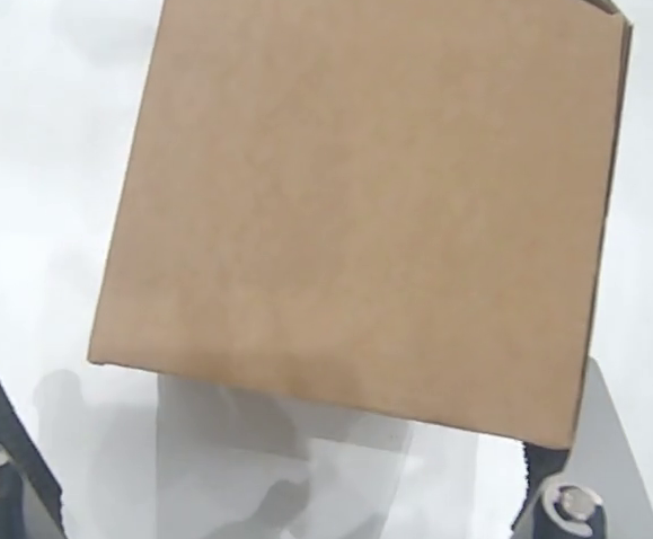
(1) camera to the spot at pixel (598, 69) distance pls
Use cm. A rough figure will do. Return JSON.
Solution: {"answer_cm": 10}
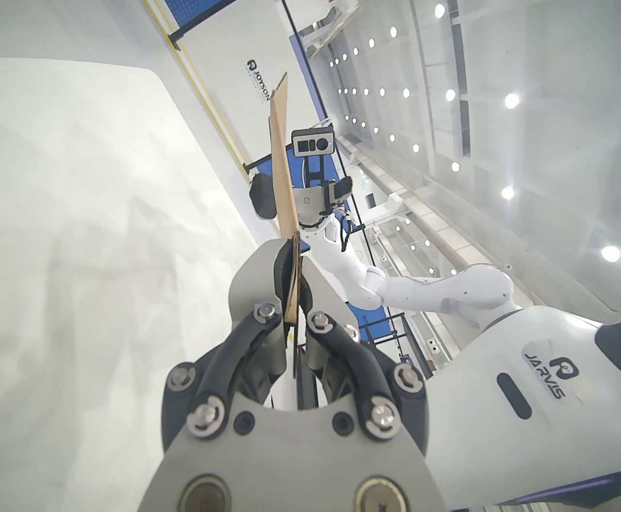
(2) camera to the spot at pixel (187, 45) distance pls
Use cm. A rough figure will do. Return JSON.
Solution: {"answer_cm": 216}
